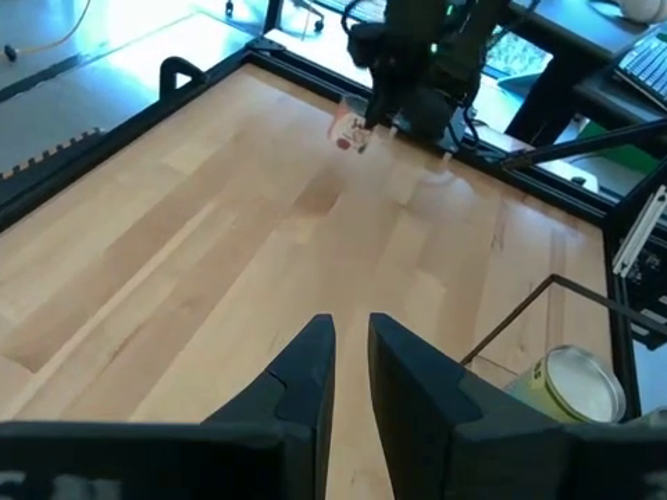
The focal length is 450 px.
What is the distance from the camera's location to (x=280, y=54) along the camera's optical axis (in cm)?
88.3

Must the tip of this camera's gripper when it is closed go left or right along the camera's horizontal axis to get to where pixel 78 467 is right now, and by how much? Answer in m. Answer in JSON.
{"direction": "left", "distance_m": 0.023}

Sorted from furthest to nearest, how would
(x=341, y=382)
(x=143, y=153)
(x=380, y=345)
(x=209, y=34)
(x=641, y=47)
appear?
(x=209, y=34) → (x=641, y=47) → (x=143, y=153) → (x=341, y=382) → (x=380, y=345)

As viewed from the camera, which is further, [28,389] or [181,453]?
[28,389]

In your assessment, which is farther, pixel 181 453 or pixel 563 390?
pixel 563 390

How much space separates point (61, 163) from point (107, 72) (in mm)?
1970

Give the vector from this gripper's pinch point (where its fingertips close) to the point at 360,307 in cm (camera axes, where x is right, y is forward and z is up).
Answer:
(2.9, 43.5, -4.9)

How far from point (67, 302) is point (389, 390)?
0.453 metres

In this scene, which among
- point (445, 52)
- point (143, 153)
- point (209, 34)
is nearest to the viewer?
point (143, 153)

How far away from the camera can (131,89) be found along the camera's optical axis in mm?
2130

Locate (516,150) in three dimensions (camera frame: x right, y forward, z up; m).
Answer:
(0.318, 0.807, 0.174)

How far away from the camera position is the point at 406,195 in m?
0.719

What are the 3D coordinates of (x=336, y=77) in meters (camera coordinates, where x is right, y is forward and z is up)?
(0.005, 0.877, 0.336)

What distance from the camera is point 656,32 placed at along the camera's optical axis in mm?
1303

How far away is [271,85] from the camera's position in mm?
825

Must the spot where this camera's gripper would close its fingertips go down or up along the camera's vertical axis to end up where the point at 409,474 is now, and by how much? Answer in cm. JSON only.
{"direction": "down", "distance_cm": 1.7}

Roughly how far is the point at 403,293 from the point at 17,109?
201.0 centimetres

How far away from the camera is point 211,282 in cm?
50.4

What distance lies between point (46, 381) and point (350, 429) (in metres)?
0.286

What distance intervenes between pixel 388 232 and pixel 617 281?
0.386m

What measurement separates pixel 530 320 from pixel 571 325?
67 millimetres

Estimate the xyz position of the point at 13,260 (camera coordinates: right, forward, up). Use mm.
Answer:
(-337, 448, -11)

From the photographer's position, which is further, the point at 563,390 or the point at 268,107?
the point at 268,107

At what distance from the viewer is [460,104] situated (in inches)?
31.27

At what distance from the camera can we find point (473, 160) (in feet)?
2.719

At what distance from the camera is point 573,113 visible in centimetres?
111.6

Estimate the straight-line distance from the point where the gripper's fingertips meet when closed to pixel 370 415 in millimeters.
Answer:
378
